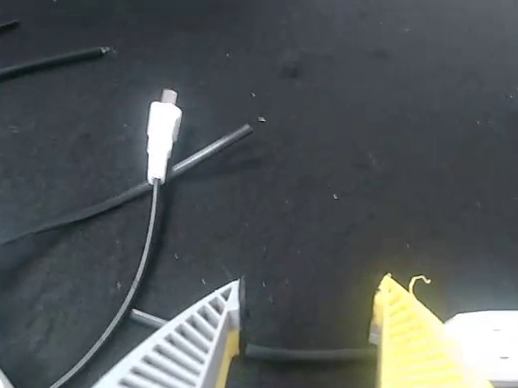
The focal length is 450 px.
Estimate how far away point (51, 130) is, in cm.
22.9
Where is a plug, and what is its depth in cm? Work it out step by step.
Pixel: (165, 114)
Edge pixels: (148, 135), (176, 138)
Span in the image = sqrt((176 - 148)^2 + (138 - 135)^2) = 28 px
Actual span ≈ 1.4 cm
Depth = focal length * actual span / span in the image = 450 * 1.4 / 28 = 22.5 cm
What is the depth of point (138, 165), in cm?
22.7
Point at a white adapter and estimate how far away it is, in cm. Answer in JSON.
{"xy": [515, 346], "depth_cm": 18.8}
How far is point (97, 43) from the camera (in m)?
0.271
